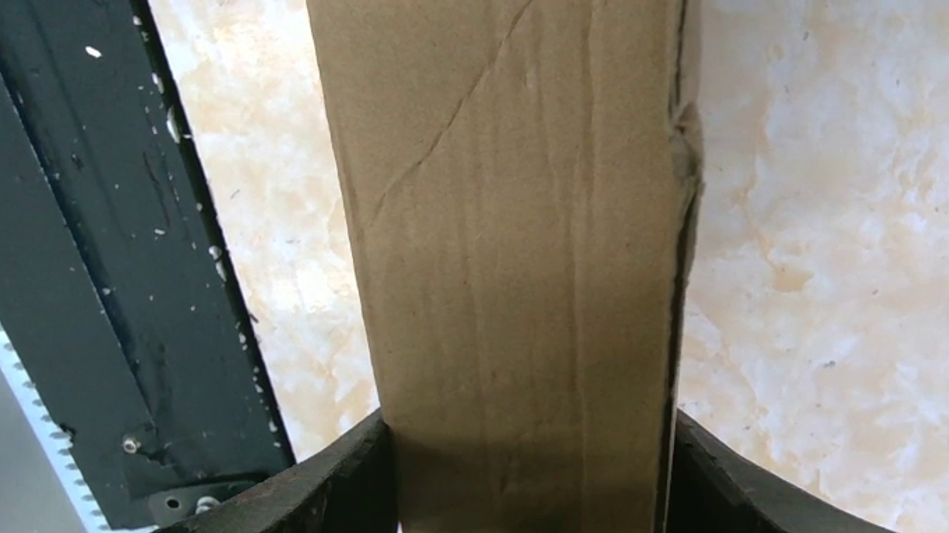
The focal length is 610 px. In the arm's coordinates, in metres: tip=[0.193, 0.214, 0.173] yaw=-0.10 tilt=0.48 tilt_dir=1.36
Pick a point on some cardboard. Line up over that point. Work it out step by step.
Cardboard: pixel (511, 115)
Going straight down, the gripper lands at: (534, 422)
Error right in the image: about -0.005 m
Error up in the image: about 0.072 m
Image right, in the arm's axes = (cos(yaw), sin(yaw)) = (cos(-0.10), sin(-0.10)) = (0.995, -0.100)
Image up, in the arm's axes = (-sin(yaw), cos(yaw)) = (0.100, 0.995)
Move = error right * image right + error up * image up = -0.005 * (0.995, -0.100) + 0.072 * (0.100, 0.995) = (0.002, 0.072) m
Goal = tip + move = (0.193, 0.214) + (0.002, 0.072) = (0.195, 0.286) m
Length of the move = sqrt(0.002^2 + 0.072^2) = 0.072 m
Lined up already (within 0.02 m)? 0.072 >= 0.02, so no
